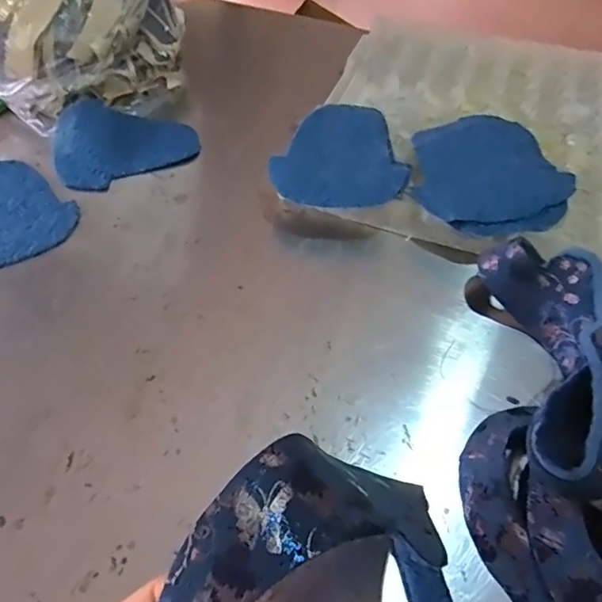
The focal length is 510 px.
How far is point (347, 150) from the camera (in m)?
0.49
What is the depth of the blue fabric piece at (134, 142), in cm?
56.5
